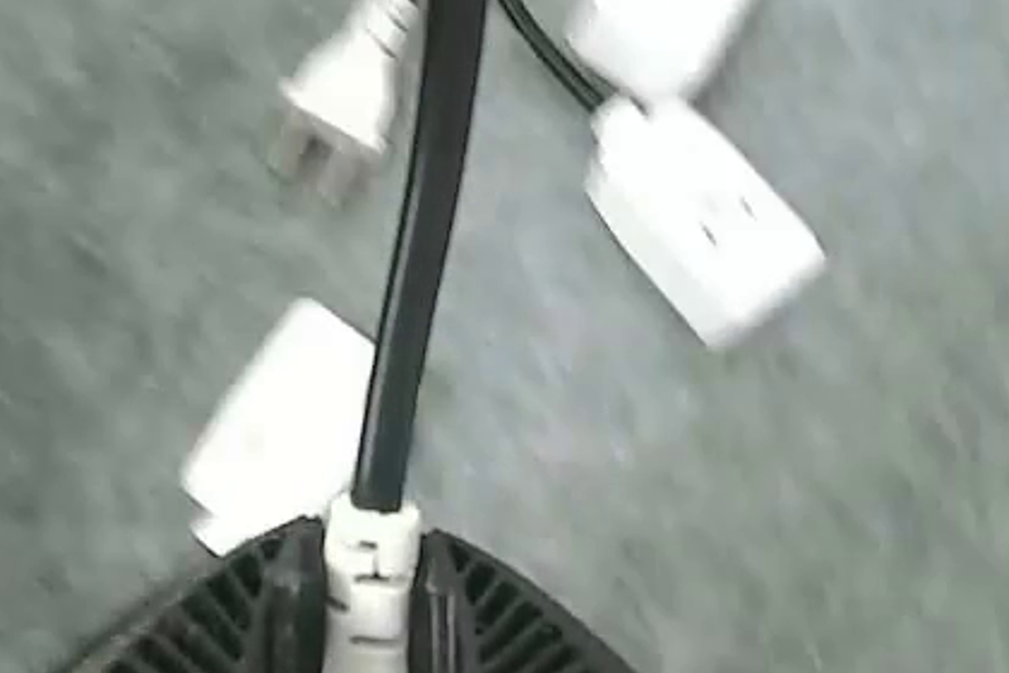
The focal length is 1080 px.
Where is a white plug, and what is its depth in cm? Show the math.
Position in the image: (688, 205)
Endpoints: (604, 109), (775, 307)
Apparent size = √((775 − 604)² + (307 − 109)²) = 262 px
Physical size ≈ 6.3 cm
Depth = focal length × physical size ÷ apparent size = 1080 × 6.3 ÷ 262 = 26.0 cm
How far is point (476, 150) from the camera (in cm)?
26.5
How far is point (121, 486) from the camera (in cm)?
24.3
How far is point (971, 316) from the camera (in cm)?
28.1
